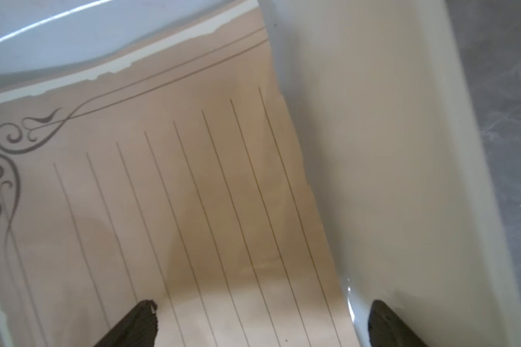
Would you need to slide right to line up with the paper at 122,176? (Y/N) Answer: N
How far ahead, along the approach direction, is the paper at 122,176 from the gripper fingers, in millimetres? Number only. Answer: 35
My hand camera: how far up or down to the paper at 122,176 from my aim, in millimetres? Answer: up: 35
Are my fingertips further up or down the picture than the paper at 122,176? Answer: down
